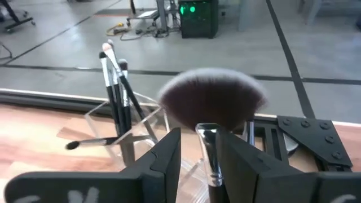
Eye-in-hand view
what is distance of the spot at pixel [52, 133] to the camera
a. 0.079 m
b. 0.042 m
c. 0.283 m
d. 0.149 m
c.
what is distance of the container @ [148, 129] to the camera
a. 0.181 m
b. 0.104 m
a.
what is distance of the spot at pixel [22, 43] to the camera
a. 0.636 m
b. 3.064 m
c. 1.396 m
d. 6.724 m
b.
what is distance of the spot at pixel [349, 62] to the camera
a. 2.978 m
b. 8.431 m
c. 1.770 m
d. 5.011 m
c.
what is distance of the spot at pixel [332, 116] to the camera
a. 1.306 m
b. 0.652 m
a.
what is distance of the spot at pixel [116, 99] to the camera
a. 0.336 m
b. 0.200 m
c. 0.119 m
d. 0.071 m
b.
